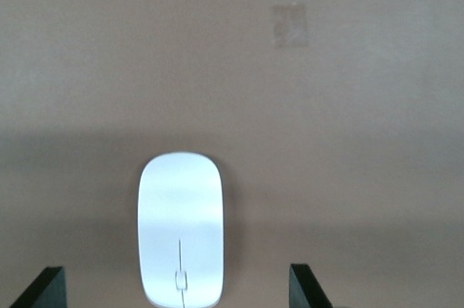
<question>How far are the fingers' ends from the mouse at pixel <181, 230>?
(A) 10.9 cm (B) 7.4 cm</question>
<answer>(A)</answer>
